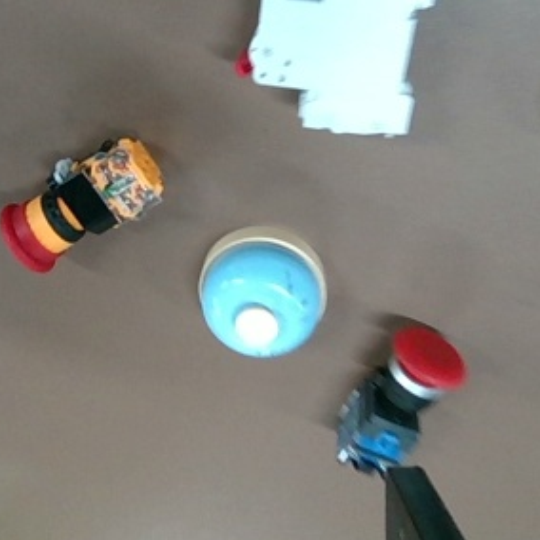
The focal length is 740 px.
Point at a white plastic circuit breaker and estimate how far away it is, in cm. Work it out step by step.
Position in the image: (333, 38)
Opposite edges: (261, 15), (412, 46)
Size in pixels = √((412 - 261)² + (46 - 15)²) = 154 px
Real size ≈ 6.1 cm
Depth = focal length × real size / size in pixels = 740 × 6.1 / 154 = 29.3 cm
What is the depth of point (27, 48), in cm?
34.5
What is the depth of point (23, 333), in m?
0.41
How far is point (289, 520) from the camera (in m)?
0.44
